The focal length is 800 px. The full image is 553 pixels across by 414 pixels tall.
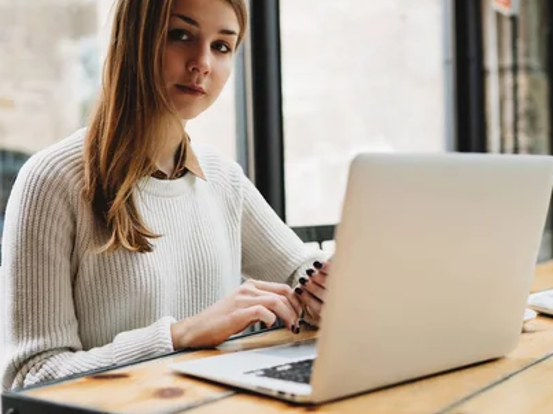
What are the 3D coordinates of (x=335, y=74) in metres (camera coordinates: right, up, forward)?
(0.20, 0.45, 2.69)

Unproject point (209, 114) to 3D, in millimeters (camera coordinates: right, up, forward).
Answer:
(-182, 252, 2183)

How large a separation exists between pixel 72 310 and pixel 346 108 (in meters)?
1.72

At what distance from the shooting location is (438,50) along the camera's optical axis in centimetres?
334

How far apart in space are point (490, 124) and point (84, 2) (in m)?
2.02

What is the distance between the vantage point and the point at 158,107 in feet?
4.29

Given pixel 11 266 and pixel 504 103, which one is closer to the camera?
pixel 11 266

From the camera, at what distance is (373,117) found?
291cm

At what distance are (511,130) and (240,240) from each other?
2.07 metres

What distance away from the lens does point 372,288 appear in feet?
2.46

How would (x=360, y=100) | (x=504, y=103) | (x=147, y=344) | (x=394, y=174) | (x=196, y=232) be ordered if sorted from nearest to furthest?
(x=394, y=174) → (x=147, y=344) → (x=196, y=232) → (x=360, y=100) → (x=504, y=103)

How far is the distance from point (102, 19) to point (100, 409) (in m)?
1.34

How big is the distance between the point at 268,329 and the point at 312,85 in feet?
4.83

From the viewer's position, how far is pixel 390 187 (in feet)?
2.38

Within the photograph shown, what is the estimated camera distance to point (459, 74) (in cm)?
339

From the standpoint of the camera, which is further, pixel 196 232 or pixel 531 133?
pixel 531 133

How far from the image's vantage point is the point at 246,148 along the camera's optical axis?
2244 mm

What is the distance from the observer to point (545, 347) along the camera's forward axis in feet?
3.47

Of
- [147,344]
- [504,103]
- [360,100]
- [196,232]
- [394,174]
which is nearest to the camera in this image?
[394,174]

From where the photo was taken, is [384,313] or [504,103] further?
[504,103]

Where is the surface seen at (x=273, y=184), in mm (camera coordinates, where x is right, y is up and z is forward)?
(-7, 63, 2242)

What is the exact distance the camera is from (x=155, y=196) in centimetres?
134

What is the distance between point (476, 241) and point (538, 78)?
8.99ft
